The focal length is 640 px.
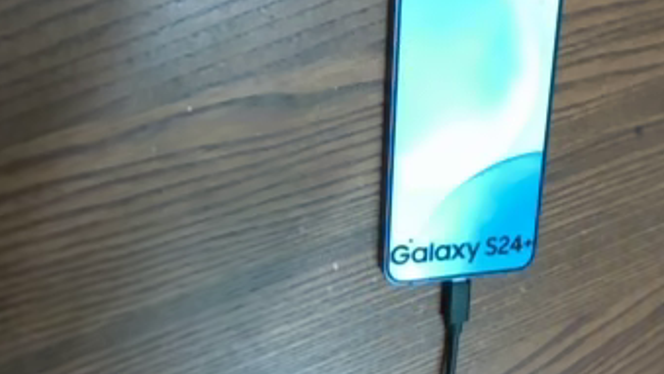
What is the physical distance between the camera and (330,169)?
0.854 feet

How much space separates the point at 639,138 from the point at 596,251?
0.201 ft

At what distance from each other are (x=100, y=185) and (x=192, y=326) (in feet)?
0.22

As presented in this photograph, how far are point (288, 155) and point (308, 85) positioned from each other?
2.8 cm

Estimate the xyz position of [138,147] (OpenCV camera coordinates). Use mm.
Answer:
(-68, -14, 238)

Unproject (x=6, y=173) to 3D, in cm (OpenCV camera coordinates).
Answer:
(-10.8, -0.5, 22.9)

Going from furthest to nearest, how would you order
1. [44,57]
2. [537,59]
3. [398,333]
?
[398,333] → [537,59] → [44,57]

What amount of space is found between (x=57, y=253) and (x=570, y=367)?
25.1 centimetres

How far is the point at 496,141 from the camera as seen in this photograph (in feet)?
0.88

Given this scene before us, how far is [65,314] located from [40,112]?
2.93 inches

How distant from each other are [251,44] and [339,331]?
12.7 cm

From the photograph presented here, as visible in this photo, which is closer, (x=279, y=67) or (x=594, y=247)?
(x=279, y=67)

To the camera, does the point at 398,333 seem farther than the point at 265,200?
Yes

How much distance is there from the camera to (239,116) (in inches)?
9.66

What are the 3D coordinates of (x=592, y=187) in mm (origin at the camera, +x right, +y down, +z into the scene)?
(128, 0, 300)

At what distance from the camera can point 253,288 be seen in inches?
10.42

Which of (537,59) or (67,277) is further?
(537,59)

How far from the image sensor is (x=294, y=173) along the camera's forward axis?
0.26m

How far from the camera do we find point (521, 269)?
0.30 metres

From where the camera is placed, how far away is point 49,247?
239 millimetres

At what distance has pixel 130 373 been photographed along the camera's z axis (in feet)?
0.85

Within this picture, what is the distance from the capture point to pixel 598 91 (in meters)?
0.29

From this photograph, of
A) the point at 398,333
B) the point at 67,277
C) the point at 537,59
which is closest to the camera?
the point at 67,277
